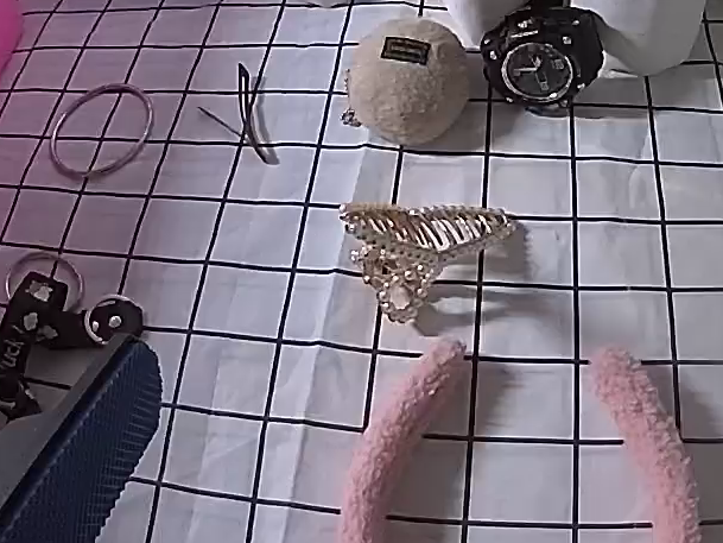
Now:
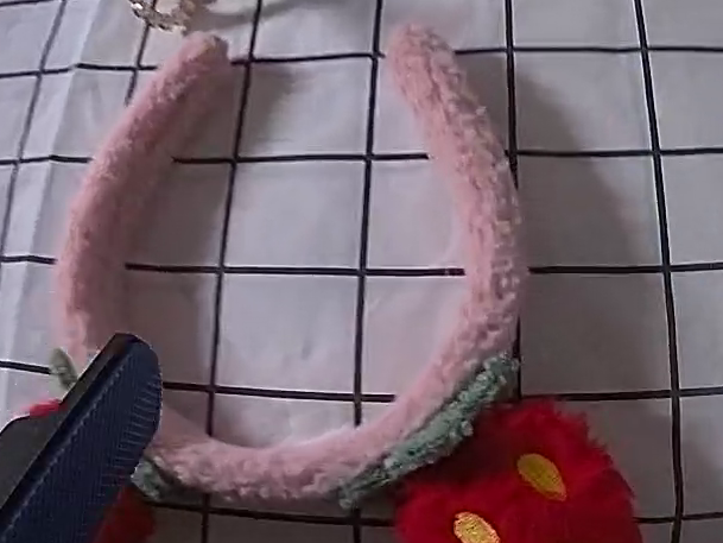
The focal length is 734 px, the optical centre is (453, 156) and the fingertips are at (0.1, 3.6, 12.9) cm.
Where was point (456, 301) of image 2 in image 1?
out of view
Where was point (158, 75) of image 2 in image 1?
[412, 369]
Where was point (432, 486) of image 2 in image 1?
out of view
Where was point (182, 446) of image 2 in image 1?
out of view
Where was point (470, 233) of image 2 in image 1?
[665, 506]
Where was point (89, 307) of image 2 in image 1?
out of view
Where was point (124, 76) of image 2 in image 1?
[364, 357]
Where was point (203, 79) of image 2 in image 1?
[450, 377]
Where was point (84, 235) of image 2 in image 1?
[368, 500]
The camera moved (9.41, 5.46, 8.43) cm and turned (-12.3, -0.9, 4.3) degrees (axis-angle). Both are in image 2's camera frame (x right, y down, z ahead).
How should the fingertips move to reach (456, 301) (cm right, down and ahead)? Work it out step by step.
Match in image 1: out of view, so can't triangulate
Depth by eye ~ 21.8 cm
Right of the camera = (x - centre x) * depth / focal length = (456 - 453) * 21.8 / 734 = 0.1 cm
Down from the camera = (y - centre y) * depth / focal length = (301 - 156) * 21.8 / 734 = 4.3 cm
From the fingertips = (right, down, depth) - fingertips = (0.1, 4.3, 21.8) - (0.1, 3.6, 12.9) = (0.0, 0.7, 8.9) cm
Between the fingers? no
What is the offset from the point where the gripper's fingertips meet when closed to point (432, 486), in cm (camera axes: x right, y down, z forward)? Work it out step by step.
Match in image 1: out of view, so can't triangulate
Depth by eye ~ 16.7 cm
Right of the camera ~ -0.5 cm
Down from the camera ~ 8.1 cm
From the fingertips = (right, down, depth) - fingertips = (-0.5, 8.1, 16.7) - (0.1, 3.6, 12.9) = (-0.6, 4.5, 3.8) cm
Between the fingers? no
